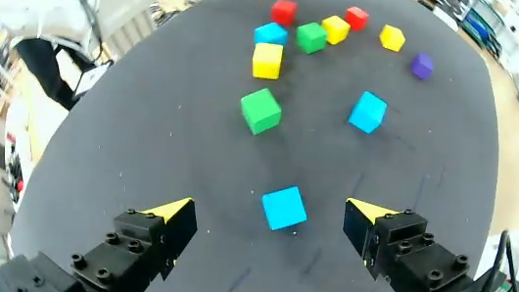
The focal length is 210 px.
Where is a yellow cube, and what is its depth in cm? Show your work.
Location: (267, 53)
Edges: (252, 59), (281, 62)
Apparent span = sqrt((281 - 252)^2 + (62 - 59)^2) = 29 px
Physical span: about 3.3 cm
Distance = focal length * physical span / apparent span = 210 * 3.3 / 29 = 23.9 cm
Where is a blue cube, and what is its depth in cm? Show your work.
Location: (283, 205)
Edges: (266, 213), (302, 203)
Apparent span = sqrt((302 - 266)^2 + (213 - 203)^2) = 37 px
Physical span: about 3.0 cm
Distance = focal length * physical span / apparent span = 210 * 3.0 / 37 = 17.0 cm
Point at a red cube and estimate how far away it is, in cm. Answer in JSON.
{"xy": [356, 18], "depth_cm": 29.2}
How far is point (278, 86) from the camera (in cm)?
24.6
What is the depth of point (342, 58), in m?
0.278
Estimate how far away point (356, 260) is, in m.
0.167
